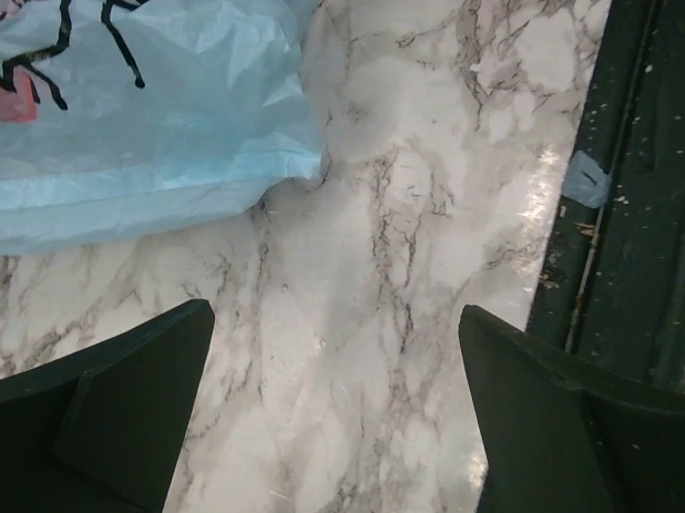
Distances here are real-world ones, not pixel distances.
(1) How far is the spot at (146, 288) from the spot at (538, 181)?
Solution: 26.6 cm
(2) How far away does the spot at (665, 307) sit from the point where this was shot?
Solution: 25.0 cm
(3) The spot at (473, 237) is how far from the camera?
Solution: 27.1 cm
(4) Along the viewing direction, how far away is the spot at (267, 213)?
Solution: 29.1 cm
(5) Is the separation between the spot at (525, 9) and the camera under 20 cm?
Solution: No
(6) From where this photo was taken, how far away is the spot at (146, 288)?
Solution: 29.4 cm
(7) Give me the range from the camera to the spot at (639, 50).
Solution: 27.9 cm
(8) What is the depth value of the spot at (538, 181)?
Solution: 27.2 cm
